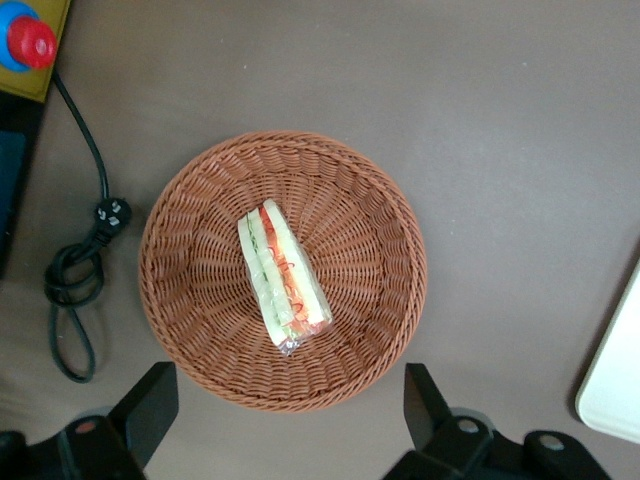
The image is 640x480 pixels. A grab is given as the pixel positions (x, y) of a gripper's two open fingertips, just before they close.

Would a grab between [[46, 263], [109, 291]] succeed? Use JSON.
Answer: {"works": true}

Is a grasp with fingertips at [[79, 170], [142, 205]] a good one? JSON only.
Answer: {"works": false, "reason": "slips"}

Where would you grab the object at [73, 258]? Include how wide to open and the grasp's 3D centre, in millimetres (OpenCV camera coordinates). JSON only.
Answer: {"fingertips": [[78, 228], [121, 253]], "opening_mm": 54, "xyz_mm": [-250, -5, 433]}

